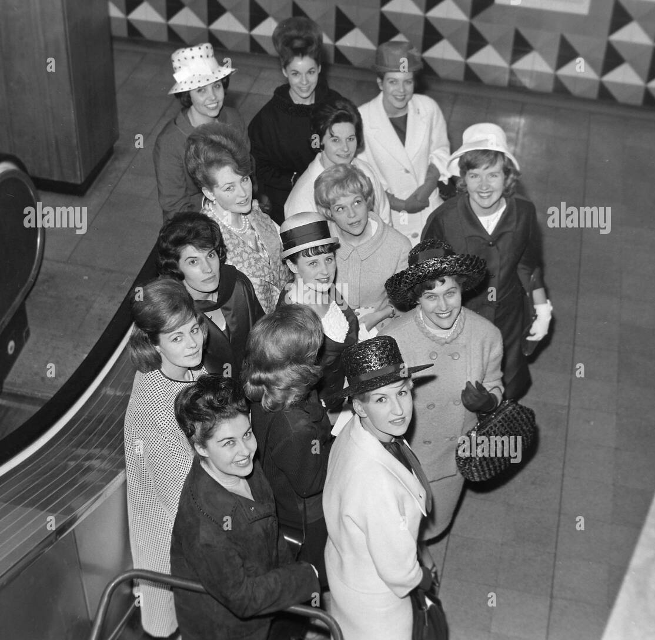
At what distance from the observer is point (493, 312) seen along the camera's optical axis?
4681mm

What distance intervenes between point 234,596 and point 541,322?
7.66 ft

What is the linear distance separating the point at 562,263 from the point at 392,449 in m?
3.67

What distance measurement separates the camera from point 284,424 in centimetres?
355

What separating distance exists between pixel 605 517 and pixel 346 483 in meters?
2.21

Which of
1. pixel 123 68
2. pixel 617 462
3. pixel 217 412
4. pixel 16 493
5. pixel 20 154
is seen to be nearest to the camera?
pixel 217 412

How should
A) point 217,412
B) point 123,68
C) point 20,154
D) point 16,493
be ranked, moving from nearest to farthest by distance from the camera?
1. point 217,412
2. point 16,493
3. point 20,154
4. point 123,68

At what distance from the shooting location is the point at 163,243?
159 inches

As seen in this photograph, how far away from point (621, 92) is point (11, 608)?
679 centimetres

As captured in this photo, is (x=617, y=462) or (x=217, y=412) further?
(x=617, y=462)

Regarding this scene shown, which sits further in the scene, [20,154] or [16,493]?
[20,154]

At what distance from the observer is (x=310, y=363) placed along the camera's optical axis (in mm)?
3579

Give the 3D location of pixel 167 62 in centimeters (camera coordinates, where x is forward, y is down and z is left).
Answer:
(886, -229, 142)

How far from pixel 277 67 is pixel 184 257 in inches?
205

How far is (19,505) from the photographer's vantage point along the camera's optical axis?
3.77m

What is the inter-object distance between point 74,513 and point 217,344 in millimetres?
860

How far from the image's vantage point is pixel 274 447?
359 centimetres

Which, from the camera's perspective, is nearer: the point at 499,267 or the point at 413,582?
the point at 413,582

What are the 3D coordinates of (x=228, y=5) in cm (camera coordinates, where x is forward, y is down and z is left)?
(871, -275, 87)

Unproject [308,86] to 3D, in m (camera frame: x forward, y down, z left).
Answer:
(5.24, -1.23, 0.10)

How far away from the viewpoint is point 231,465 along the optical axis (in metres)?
3.23

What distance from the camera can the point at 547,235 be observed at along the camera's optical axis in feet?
23.0

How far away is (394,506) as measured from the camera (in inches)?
127
